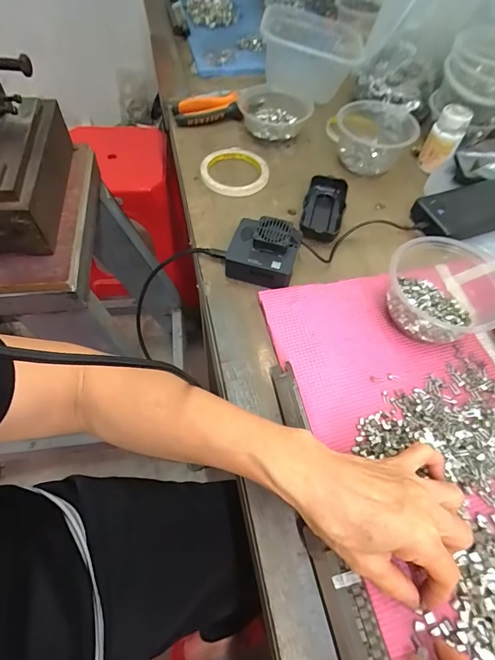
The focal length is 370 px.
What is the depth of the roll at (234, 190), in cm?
53.0
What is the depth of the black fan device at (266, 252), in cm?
43.0
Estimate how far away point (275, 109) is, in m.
0.571
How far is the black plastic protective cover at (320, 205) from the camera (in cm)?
48.8
